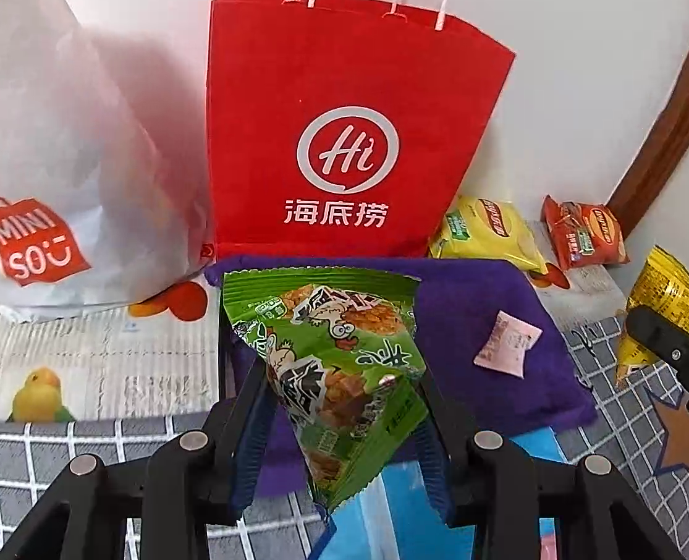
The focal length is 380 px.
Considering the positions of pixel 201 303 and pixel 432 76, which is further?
pixel 201 303

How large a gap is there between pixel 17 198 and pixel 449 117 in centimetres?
33.5

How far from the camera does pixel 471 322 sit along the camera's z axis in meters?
0.392

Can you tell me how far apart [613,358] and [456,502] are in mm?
470

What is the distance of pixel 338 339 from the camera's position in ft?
0.332

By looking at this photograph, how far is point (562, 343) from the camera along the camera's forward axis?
1.146 feet

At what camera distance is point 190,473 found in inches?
2.62

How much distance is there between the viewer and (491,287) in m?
0.419

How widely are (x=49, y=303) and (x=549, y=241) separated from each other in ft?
2.186

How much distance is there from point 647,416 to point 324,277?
0.471 metres

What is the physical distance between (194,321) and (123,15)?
29.7 centimetres

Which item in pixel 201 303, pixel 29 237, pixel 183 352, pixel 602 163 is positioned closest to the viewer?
pixel 29 237

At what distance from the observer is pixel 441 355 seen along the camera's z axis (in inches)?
14.09

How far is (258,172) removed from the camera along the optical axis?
294mm

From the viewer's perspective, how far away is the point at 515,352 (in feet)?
1.156

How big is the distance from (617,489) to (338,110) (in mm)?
277

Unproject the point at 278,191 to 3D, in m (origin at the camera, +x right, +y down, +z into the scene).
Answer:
(-0.055, -0.075, 0.313)

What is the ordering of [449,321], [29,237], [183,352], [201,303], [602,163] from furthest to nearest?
[602,163] → [449,321] → [201,303] → [183,352] → [29,237]

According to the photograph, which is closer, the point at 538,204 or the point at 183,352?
the point at 183,352

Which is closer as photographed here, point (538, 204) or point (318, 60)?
point (318, 60)

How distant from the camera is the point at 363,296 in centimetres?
12.0

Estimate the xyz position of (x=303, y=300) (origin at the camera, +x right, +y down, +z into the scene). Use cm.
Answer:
(-1.3, 0.7, 12.0)

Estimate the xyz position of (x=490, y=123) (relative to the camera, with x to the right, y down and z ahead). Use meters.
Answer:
(0.183, -0.195, 0.421)
